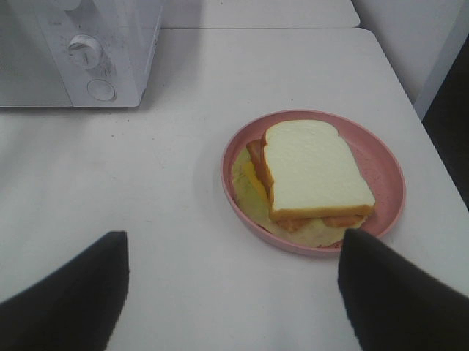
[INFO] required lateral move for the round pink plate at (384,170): right
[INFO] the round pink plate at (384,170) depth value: 447 millimeters
